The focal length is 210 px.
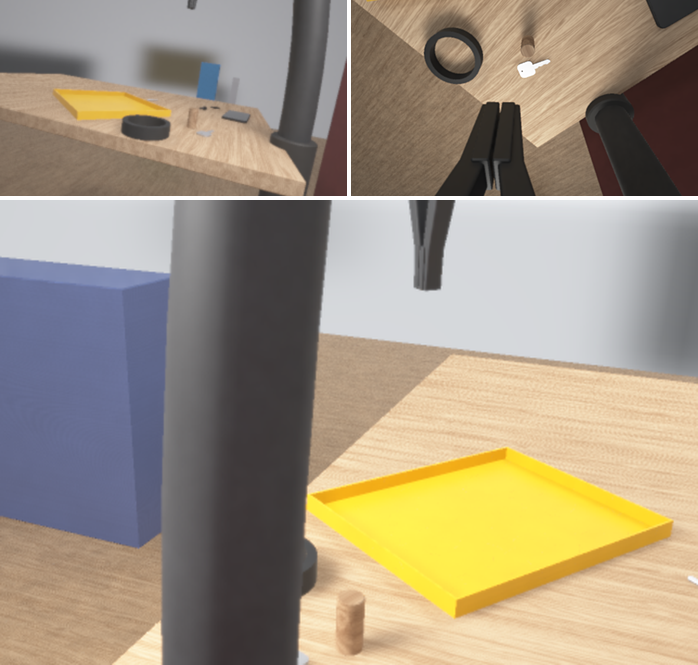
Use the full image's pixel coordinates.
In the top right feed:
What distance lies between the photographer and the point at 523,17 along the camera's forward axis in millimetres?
332

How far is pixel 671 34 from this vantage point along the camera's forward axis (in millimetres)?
343

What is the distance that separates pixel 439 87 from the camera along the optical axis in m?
1.392

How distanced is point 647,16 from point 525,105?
0.847 feet

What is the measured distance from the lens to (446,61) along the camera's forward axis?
375mm

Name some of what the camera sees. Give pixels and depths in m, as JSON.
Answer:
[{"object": "key", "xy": [530, 67], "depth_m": 0.376}, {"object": "cylinder", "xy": [527, 46], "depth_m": 0.310}]

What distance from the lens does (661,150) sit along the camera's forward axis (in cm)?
60.3

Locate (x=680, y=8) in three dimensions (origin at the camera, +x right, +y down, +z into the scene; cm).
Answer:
(23.3, -13.5, 31.3)

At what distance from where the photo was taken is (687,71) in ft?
2.307

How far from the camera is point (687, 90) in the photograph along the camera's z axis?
0.662 metres

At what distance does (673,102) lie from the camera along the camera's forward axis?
2.195ft

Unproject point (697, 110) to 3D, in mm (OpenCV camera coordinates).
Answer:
(489, 36, 601)
